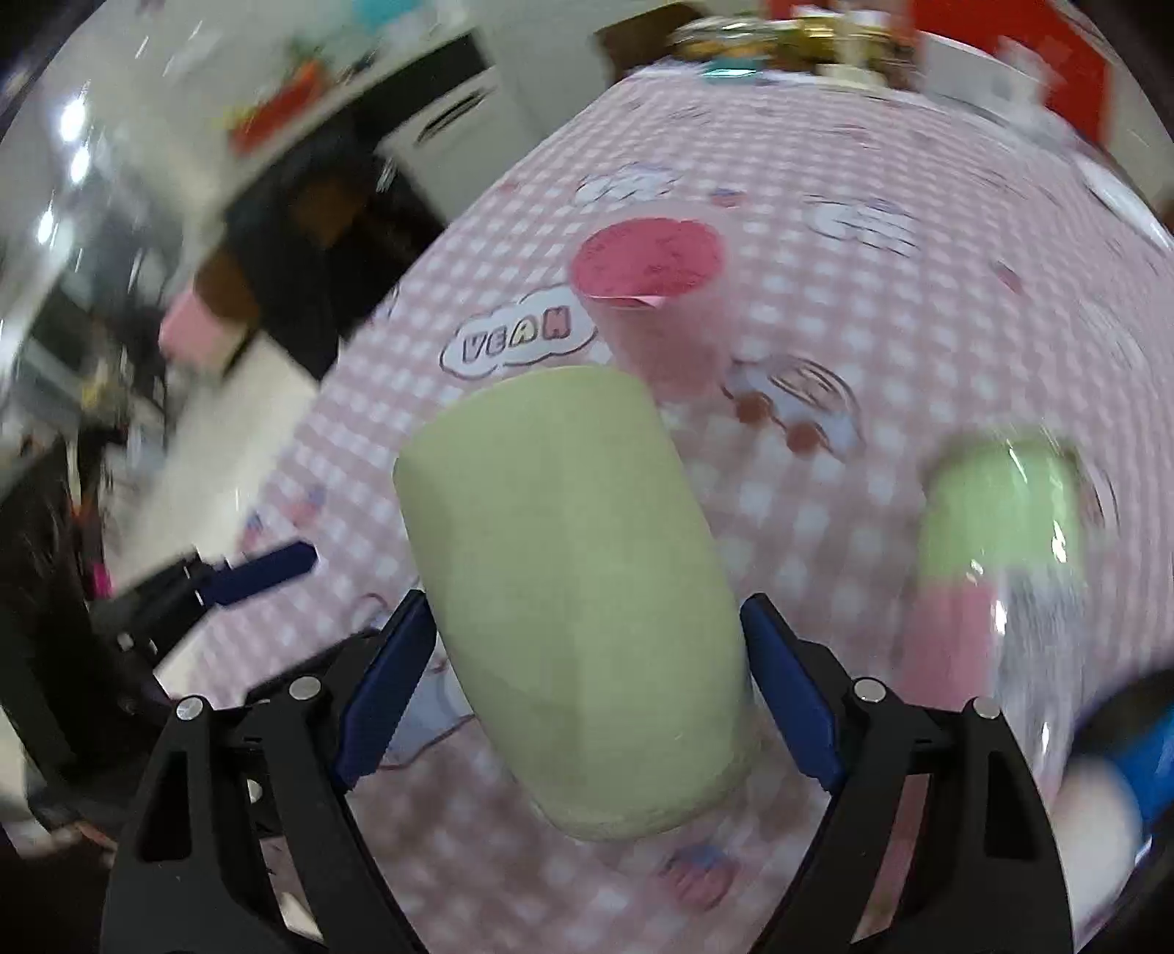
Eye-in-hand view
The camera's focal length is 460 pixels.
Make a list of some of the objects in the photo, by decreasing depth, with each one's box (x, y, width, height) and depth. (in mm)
white cabinet: [378, 68, 161, 154]; 931 mm
black chair: [226, 115, 216, 265]; 675 mm
pink cup: [569, 202, 168, 199]; 144 mm

